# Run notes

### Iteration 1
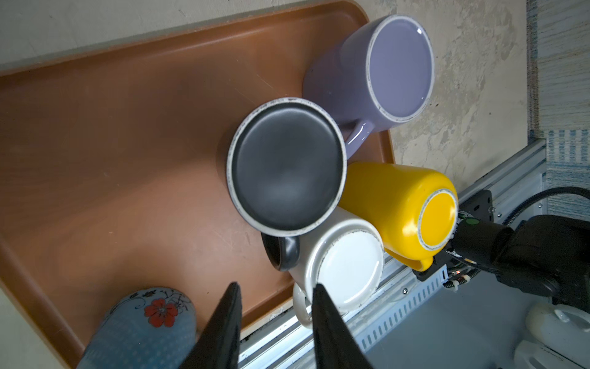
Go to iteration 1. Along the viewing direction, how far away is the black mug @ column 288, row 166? 12.9 centimetres

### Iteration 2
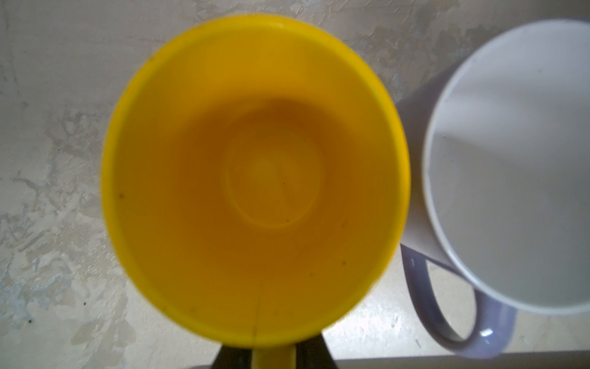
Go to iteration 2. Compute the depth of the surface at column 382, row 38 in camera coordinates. 15.1 centimetres
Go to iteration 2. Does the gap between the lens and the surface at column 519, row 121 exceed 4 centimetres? Yes
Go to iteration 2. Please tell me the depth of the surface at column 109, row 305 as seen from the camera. 15.4 centimetres
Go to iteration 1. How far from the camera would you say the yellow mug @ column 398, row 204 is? 17.4 centimetres
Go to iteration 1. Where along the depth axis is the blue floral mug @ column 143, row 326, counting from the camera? 15.6 centimetres
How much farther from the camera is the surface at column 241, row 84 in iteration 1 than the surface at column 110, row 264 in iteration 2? 4.7 centimetres
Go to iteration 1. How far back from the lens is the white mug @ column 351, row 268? 17.2 centimetres
